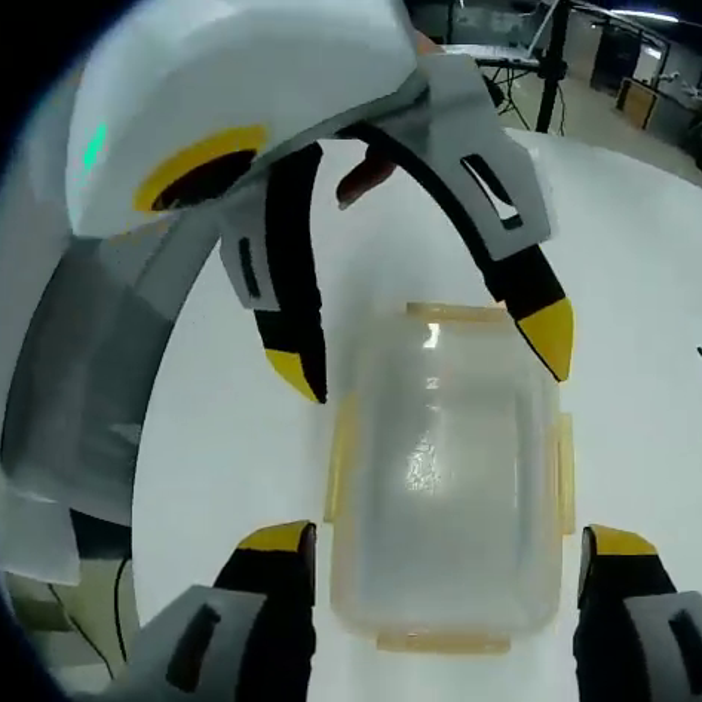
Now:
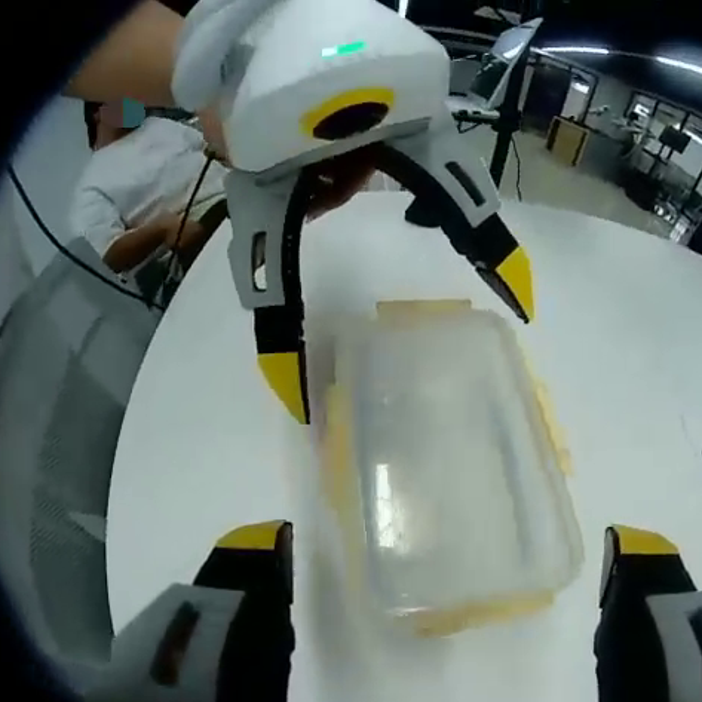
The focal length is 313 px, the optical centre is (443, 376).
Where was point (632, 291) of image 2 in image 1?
[652, 215]
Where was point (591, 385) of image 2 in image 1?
[588, 265]
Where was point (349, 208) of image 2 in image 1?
hidden
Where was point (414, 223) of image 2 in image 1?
hidden
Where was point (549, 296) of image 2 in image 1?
[565, 202]
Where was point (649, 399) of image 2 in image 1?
[646, 291]
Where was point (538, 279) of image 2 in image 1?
[557, 190]
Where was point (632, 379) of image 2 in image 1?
[632, 272]
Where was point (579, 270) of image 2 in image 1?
[600, 190]
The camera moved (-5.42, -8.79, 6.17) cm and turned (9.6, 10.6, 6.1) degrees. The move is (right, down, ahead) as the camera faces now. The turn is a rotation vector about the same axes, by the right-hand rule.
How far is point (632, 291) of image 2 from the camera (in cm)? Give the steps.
In image 1: (652, 215)
Lens distortion: too large to triangulate
Depth by eye ≈ 39.0 cm
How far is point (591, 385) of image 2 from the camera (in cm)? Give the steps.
In image 1: (588, 265)
Lens distortion: too large to triangulate
Depth by eye ≈ 27.4 cm
